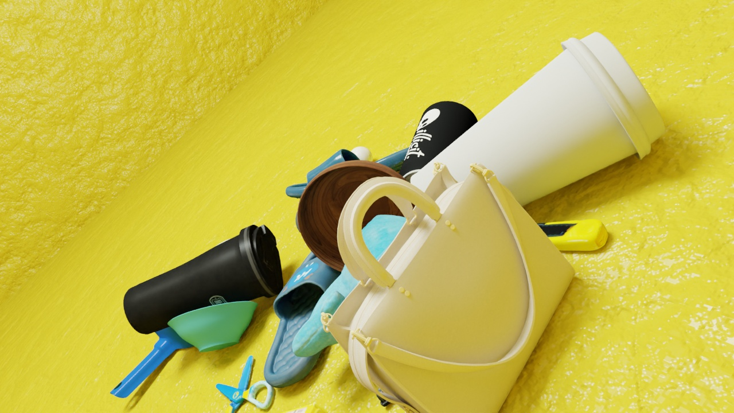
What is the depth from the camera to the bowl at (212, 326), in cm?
72.3
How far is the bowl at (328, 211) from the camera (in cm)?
62.9
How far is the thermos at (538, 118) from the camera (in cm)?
52.5
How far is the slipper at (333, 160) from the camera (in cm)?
78.6
